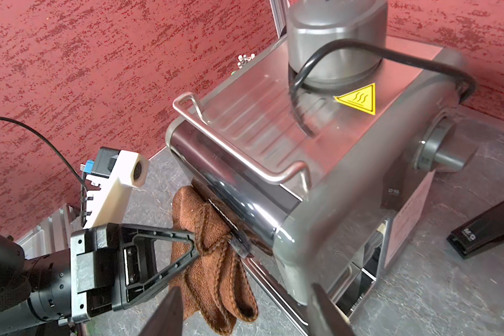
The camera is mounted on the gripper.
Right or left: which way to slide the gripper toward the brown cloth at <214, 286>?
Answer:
left
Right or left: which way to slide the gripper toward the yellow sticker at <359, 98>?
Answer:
right
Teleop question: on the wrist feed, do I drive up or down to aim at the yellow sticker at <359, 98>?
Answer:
up
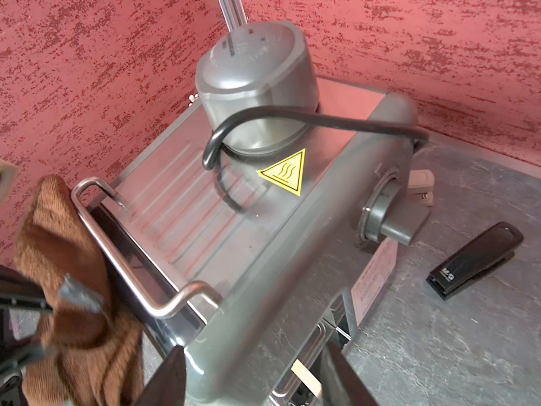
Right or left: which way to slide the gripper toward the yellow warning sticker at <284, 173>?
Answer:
right
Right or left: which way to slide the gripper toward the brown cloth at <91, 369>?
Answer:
left
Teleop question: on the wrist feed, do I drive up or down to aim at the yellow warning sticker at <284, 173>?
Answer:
up
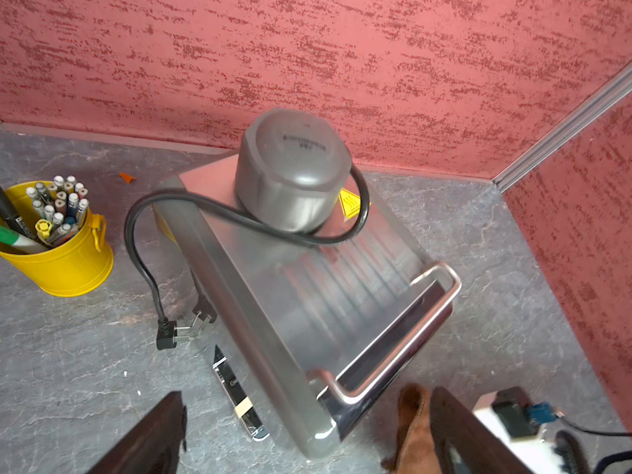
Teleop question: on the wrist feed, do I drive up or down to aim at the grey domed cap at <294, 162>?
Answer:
up
